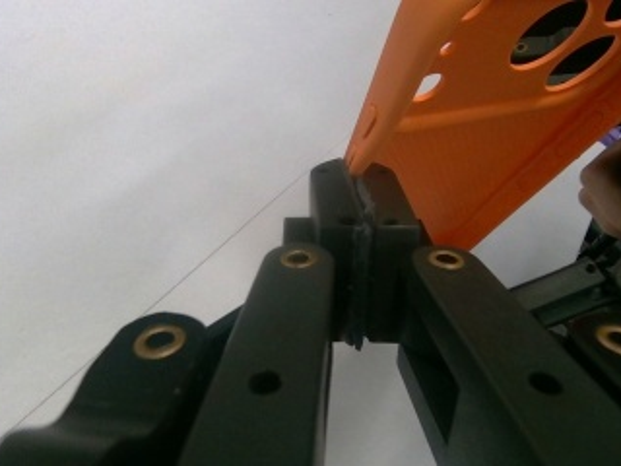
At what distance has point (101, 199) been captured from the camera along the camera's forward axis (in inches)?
9.34

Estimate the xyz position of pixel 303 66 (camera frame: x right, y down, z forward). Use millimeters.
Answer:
(-5, -132, 335)

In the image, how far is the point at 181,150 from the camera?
0.876ft

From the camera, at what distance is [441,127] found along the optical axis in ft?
0.401

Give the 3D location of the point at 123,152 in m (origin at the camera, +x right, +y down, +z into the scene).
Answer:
(-0.112, -0.048, 0.254)

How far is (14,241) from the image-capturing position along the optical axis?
21.3 cm

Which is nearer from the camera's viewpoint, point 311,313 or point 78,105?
point 311,313

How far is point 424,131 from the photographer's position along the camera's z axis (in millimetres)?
121

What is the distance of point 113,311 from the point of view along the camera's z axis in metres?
0.212

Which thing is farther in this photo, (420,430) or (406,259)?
(420,430)

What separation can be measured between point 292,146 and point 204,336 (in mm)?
242

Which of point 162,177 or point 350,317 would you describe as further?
point 162,177

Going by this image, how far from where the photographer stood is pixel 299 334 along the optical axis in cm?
6.3

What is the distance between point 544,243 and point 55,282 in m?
0.338

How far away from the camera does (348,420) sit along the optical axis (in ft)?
0.733

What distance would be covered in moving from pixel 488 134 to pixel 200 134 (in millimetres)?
194

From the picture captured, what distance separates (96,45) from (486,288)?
12.01 inches
